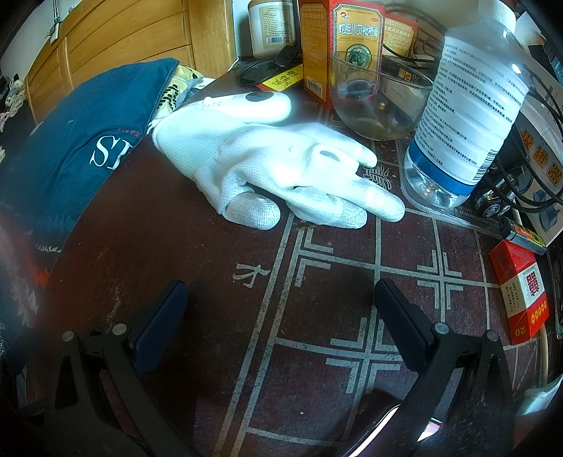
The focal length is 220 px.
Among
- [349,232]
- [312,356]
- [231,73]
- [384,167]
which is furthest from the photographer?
[231,73]

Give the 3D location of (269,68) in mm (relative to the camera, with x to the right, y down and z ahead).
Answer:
(-8, -140, 158)

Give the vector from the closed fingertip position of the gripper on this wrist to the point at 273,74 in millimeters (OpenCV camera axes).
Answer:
(-5, -161, 19)

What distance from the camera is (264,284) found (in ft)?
0.22

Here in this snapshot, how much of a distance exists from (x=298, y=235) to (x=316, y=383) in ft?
0.16

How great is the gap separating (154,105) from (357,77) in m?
0.15

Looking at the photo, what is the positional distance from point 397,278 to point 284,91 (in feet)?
0.49

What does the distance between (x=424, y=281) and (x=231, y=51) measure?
0.940 ft

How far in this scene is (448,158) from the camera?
0.199 ft

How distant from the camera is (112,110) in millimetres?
111

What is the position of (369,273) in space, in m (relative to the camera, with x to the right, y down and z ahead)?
(0.031, 0.016, 0.067)

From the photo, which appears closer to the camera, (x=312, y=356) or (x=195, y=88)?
(x=312, y=356)

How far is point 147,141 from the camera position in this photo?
121 mm

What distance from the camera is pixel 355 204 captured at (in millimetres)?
71

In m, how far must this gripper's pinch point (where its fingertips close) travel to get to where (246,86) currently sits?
0.16

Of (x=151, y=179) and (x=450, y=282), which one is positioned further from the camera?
(x=151, y=179)

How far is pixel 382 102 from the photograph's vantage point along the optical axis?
0.266 ft

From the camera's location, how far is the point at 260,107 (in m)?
0.10

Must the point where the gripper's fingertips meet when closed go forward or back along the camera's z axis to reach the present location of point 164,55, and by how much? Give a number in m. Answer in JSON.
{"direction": "forward", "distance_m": 0.067}

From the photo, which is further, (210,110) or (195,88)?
(195,88)

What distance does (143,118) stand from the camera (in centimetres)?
12.8

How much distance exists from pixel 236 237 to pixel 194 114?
0.194ft

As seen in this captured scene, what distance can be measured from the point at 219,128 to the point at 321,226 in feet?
0.19

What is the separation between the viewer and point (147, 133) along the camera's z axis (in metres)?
0.13

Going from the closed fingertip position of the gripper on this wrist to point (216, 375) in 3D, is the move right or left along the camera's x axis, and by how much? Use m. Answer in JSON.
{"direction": "left", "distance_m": 0.019}

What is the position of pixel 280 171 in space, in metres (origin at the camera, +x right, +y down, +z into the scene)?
(0.001, -0.016, 0.065)

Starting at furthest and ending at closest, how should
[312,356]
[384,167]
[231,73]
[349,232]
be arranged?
1. [231,73]
2. [384,167]
3. [349,232]
4. [312,356]
